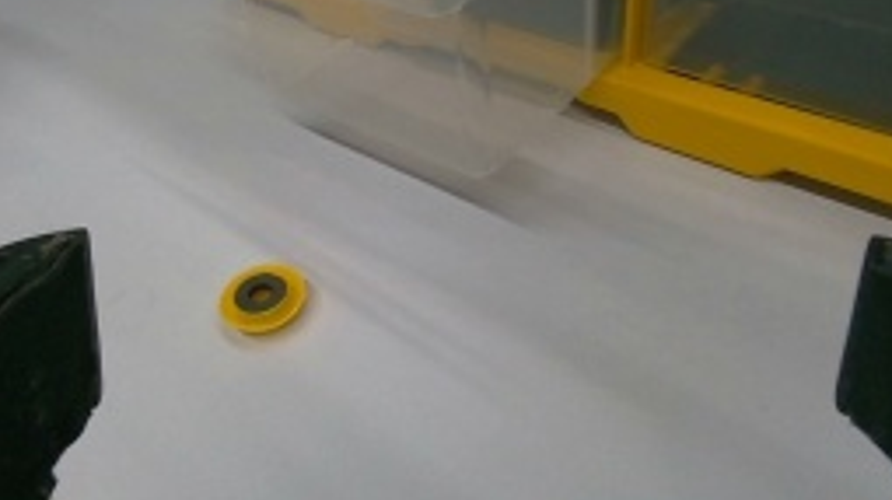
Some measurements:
How wide do my fingers need to spread to hold the yellow disc? Reply in plain English.
The breadth of the yellow disc is about 1.1 in.

